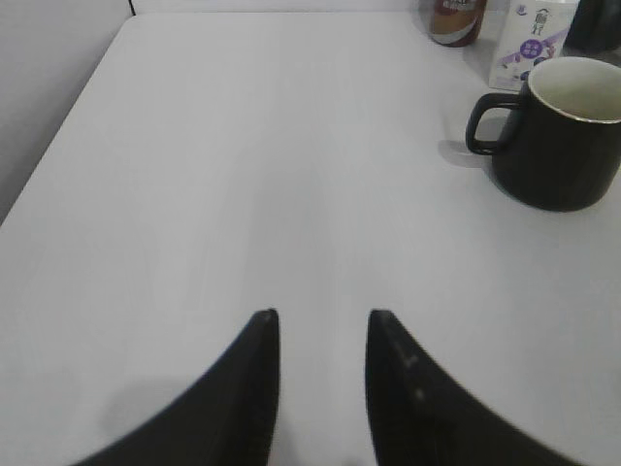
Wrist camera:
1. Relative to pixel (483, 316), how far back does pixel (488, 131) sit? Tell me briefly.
Around 0.128 m deeper.
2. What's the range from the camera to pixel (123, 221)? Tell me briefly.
Somewhere near 0.374 m.
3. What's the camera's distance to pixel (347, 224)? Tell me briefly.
0.368 m, roughly.
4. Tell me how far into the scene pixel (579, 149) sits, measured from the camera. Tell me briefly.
It's about 0.330 m away.
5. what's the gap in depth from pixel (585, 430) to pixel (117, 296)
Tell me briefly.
Looks like 0.065 m.
